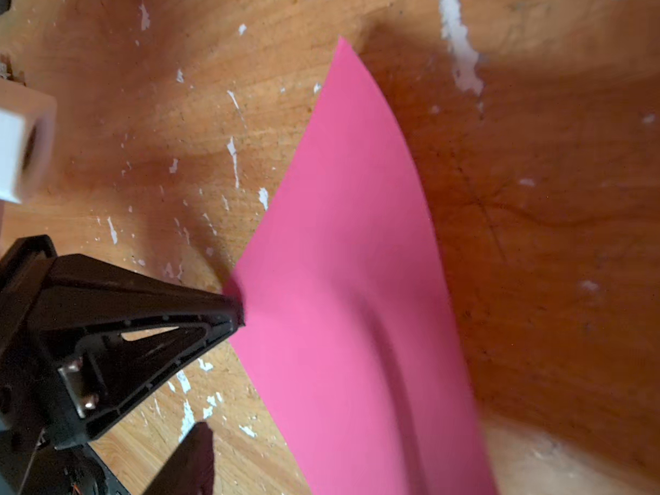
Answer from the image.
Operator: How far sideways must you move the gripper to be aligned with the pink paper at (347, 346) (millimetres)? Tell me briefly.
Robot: Maybe 15 mm to the right.
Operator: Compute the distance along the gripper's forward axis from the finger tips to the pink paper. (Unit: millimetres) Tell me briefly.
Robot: It's 42 mm.
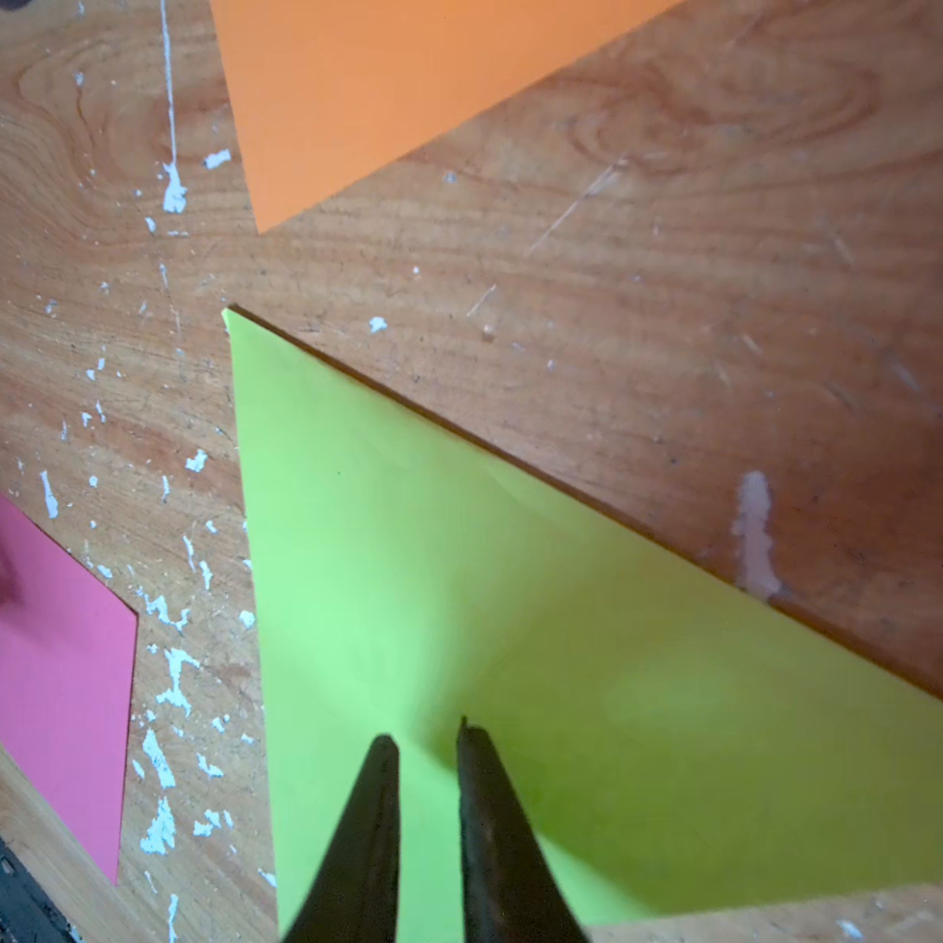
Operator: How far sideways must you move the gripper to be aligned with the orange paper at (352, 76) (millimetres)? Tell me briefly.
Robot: Maybe 19 mm to the left.
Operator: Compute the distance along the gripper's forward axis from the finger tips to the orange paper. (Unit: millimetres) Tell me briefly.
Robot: It's 85 mm.
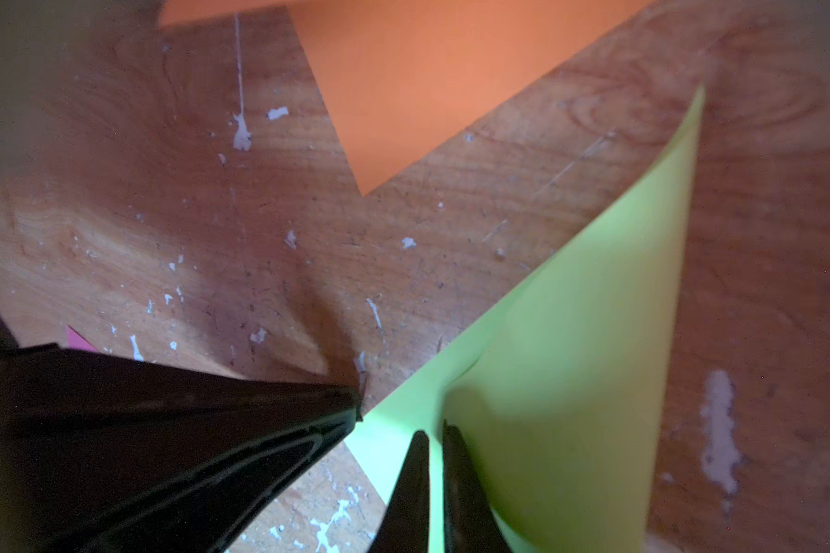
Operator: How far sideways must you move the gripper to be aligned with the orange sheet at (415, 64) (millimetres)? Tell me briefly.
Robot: Maybe 7 mm to the left.
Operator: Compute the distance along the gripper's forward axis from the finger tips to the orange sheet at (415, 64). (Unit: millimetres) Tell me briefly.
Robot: It's 46 mm.
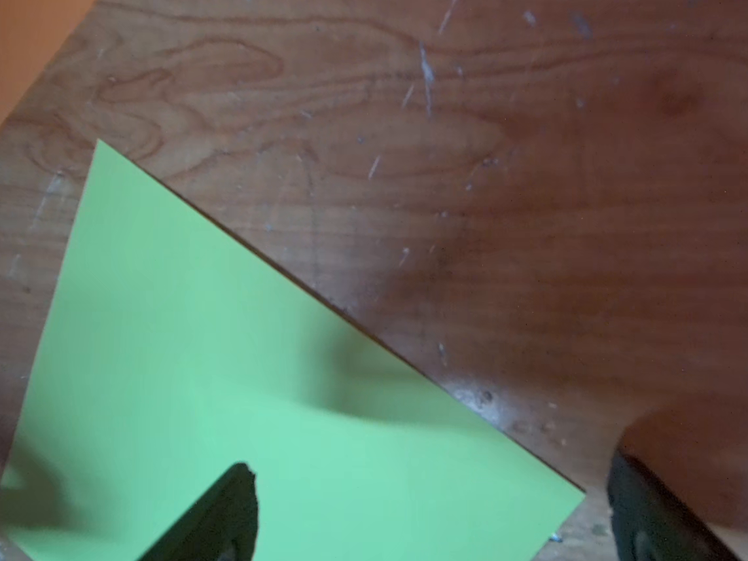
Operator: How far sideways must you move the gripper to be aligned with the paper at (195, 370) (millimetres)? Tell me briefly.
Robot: Maybe 72 mm to the left.
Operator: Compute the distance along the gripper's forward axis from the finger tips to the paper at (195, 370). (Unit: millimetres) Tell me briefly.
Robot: It's 37 mm.
